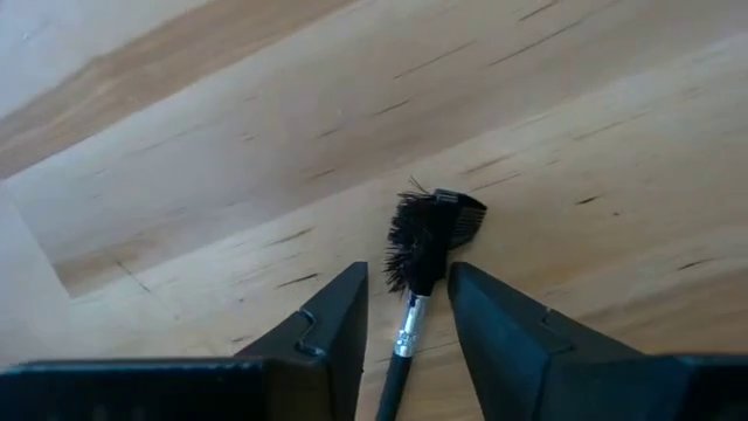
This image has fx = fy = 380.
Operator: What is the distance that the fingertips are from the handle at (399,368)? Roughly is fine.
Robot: 3 cm
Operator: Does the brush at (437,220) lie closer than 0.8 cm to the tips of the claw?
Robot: no
